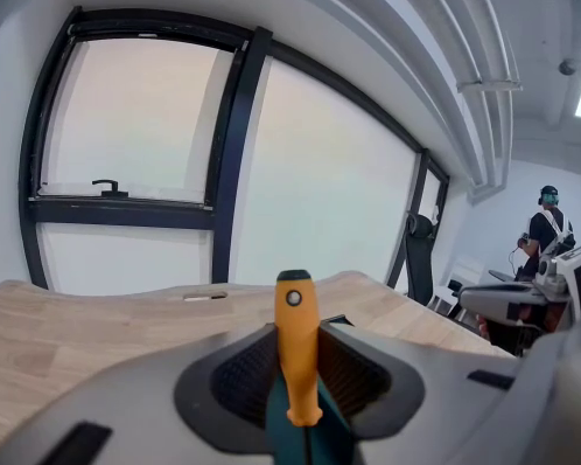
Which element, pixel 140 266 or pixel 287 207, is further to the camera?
pixel 287 207

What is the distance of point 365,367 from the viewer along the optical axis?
6.1 cm

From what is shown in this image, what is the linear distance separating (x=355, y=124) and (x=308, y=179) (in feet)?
1.65

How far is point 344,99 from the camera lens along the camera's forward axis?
893mm

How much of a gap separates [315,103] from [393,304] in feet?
3.29

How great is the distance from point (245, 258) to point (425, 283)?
1.10 m

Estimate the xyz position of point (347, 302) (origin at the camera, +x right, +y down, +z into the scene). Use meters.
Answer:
(0.177, 0.217, 0.512)

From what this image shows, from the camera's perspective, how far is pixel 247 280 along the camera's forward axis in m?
0.90

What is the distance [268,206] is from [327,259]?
550 millimetres

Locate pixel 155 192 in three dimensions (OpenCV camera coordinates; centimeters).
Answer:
(-52.8, -16.3, 59.0)

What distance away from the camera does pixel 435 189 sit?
183.5cm

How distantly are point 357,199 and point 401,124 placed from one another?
0.73 meters

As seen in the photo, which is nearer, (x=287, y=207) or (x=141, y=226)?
(x=141, y=226)

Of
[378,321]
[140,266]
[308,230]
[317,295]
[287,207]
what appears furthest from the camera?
[308,230]

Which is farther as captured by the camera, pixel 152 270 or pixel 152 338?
pixel 152 270

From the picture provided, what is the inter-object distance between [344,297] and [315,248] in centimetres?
54.1

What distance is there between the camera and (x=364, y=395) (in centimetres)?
5.9

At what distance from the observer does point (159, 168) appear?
575mm

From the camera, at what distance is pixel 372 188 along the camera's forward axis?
1196mm

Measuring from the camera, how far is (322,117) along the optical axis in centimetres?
86.2

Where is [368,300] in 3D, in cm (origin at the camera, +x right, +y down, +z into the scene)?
(25.8, 22.6, 53.4)

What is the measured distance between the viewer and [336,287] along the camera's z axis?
1.958 feet

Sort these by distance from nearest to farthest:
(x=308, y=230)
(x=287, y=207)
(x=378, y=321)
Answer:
(x=378, y=321), (x=287, y=207), (x=308, y=230)
